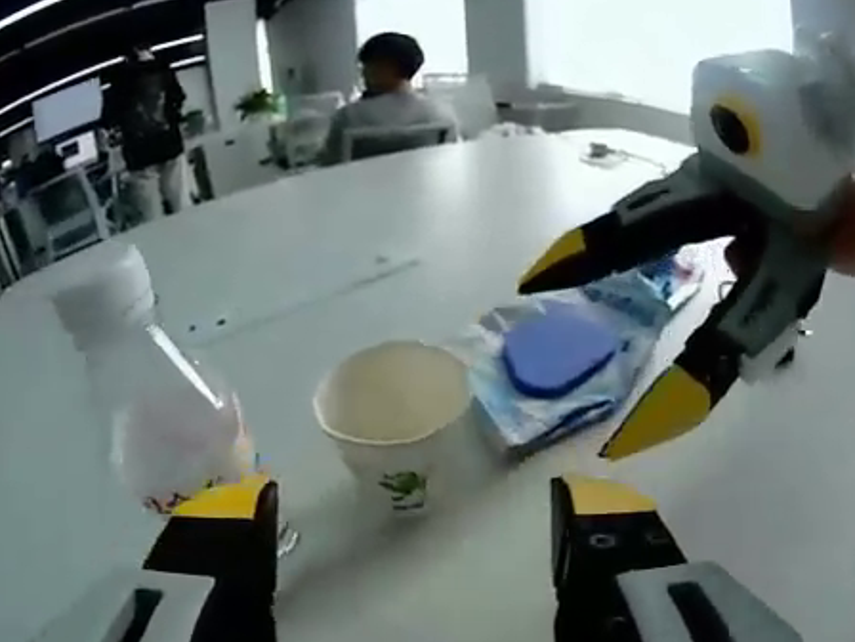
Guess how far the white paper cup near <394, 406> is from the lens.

20.8cm.

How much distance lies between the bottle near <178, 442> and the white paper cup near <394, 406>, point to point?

About 11.9cm, straight-line.

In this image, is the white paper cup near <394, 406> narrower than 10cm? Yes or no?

Yes

